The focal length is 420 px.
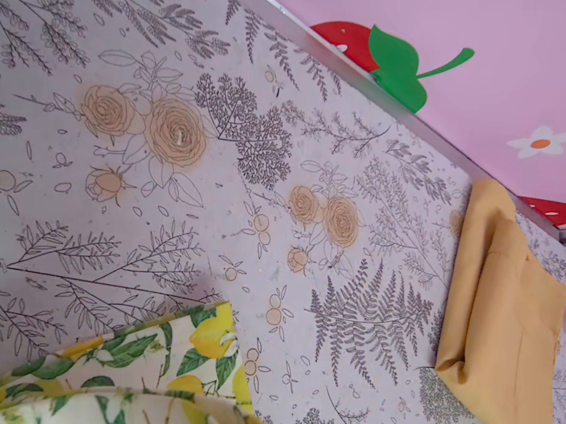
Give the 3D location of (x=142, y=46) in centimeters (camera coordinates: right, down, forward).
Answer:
(-8.3, -8.9, 25.1)

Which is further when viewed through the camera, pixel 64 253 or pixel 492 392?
pixel 492 392

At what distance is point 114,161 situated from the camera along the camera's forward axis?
8.97 inches

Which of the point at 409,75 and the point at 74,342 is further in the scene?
the point at 409,75

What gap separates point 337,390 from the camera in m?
0.30

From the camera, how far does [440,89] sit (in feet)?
1.34

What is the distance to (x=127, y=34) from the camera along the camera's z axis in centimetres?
24.6

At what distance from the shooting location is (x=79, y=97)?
22.3cm

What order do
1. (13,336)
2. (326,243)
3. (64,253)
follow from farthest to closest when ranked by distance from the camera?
(326,243) > (64,253) > (13,336)

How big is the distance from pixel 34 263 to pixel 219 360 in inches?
4.30

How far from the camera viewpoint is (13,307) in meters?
0.19

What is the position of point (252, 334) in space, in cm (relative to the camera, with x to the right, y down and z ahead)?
(-2.1, 7.6, 26.3)

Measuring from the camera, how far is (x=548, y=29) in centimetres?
33.3

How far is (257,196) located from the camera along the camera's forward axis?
28.4cm

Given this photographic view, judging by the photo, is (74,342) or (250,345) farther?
(250,345)

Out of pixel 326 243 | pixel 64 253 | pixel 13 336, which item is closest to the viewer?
pixel 13 336

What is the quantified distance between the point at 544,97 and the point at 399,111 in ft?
0.43

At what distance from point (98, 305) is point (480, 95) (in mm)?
375

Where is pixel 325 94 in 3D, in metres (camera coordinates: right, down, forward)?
(0.032, -0.085, 0.342)

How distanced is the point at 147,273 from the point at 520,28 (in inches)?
12.60

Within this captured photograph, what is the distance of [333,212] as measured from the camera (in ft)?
1.07

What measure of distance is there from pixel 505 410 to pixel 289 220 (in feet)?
0.95

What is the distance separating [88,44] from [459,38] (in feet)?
0.90
